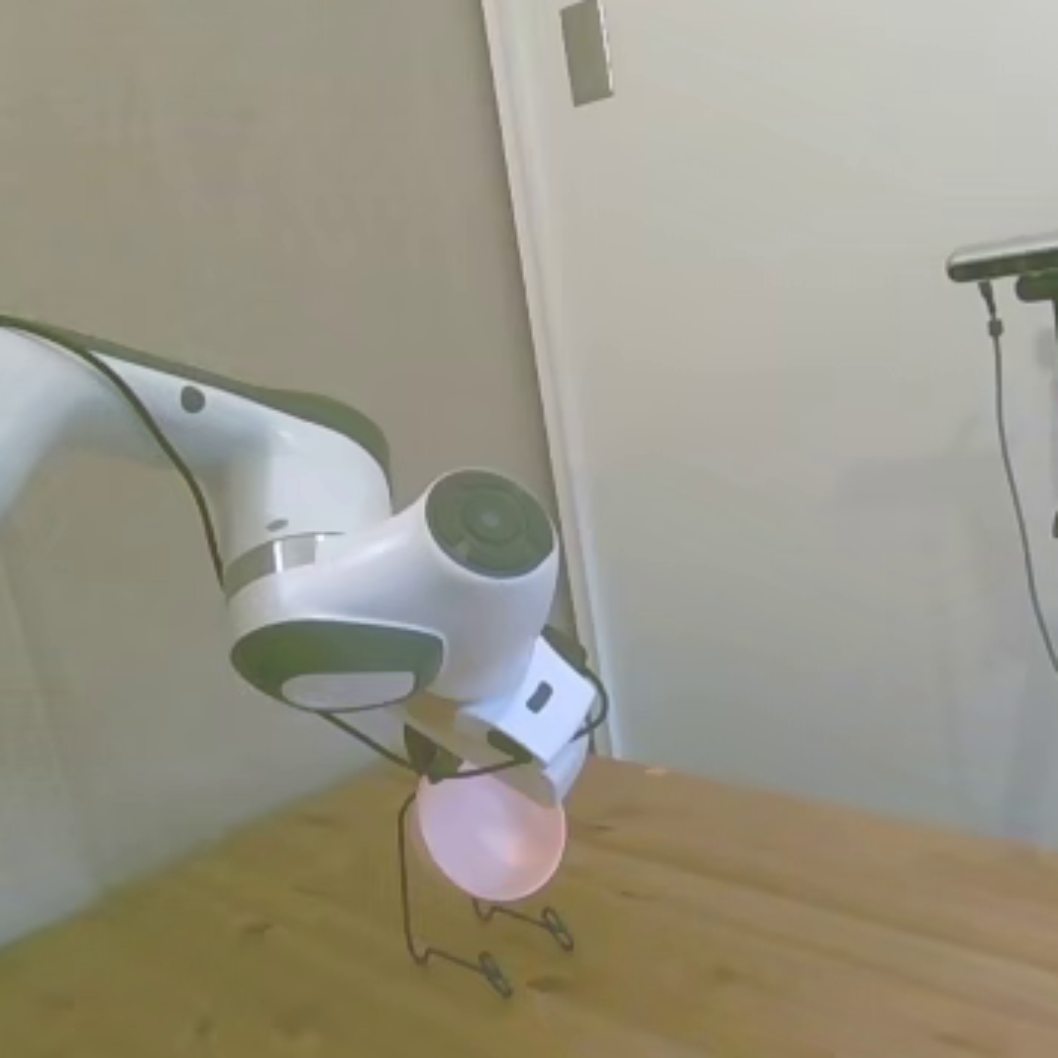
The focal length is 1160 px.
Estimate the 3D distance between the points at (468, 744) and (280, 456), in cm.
24.5
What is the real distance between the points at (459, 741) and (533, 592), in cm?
20.9
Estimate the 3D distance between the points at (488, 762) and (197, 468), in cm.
27.4
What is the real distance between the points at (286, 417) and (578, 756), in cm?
28.0
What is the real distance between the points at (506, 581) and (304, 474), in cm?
13.0
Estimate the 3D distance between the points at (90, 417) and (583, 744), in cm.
35.5
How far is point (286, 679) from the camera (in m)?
0.600
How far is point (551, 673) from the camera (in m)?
0.734
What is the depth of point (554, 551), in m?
0.623
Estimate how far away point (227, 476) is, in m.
0.640
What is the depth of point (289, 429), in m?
0.636
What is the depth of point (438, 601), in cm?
60.1
